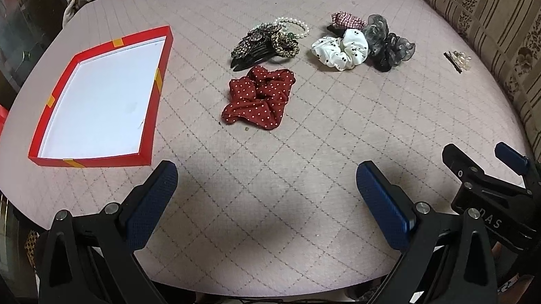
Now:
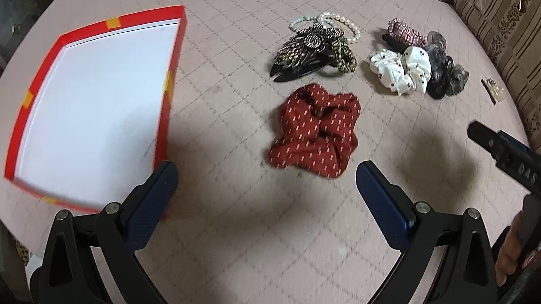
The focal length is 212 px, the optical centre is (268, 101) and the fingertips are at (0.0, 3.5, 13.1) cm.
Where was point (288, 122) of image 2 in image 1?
[232, 89]
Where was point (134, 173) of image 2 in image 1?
[133, 137]
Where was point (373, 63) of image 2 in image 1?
[313, 48]
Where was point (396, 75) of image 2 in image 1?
[329, 53]
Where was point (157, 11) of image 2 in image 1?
[150, 31]
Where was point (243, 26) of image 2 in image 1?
[214, 36]
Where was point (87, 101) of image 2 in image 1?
[100, 97]
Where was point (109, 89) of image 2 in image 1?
[116, 87]
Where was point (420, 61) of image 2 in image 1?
[355, 39]
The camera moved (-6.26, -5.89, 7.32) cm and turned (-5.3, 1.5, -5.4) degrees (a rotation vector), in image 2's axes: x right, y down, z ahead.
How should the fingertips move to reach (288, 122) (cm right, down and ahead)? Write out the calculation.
In image 1: (232, 89)
Lens distortion: small
Without the rotation = (232, 89) rotated by (5.3, -1.5, 5.4) degrees = (228, 65)
Disparity in x = 228 - 288 = -60 px
Pixels from centre = 228 - 268 = -40 px
Depth = (focal length * move right - pixels from centre * move ahead) / disparity = (212 * (-6.26) - (-40) * 7.32) / (-60) = (-1327.12 - (-292.8)) / (-60) = -1034.32 / (-60) = 17.2 cm
Right of the camera = (x - centre x) * depth / focal length = (288 - 268) * 17.2 / 212 = 1.6 cm
Down from the camera = (y - centre y) * depth / focal length = (122 - 101) * 17.2 / 212 = 1.7 cm
From the fingertips = (right, down, depth) - fingertips = (1.6, 1.7, 17.2) - (0.0, 3.5, 13.1) = (1.6, -1.8, 4.1) cm
Would closing now pinch that exact spot? no
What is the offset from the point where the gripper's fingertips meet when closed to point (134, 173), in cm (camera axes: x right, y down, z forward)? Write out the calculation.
In image 1: (133, 137)
Lens distortion: too large to triangulate
Depth by eye ~ 15.7 cm
Right of the camera ~ -12.1 cm
Down from the camera ~ 6.5 cm
From the fingertips = (right, down, depth) - fingertips = (-12.1, 6.5, 15.7) - (0.0, 3.5, 13.1) = (-12.1, 3.0, 2.6) cm
Would closing now pinch that exact spot? no
